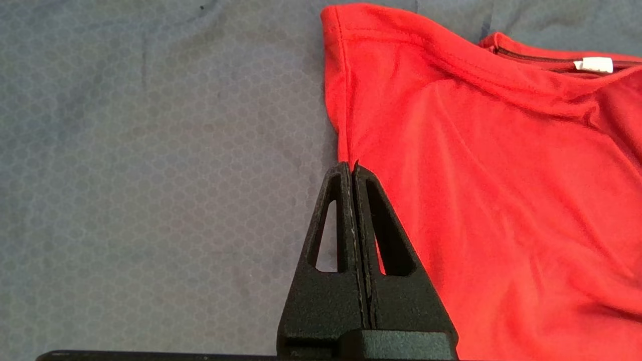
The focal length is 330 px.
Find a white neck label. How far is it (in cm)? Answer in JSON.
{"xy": [594, 63], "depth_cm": 26.0}
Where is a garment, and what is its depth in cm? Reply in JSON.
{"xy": [476, 175], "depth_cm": 23.8}
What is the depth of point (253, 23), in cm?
21.3
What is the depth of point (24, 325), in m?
0.183
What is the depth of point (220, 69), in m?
0.207
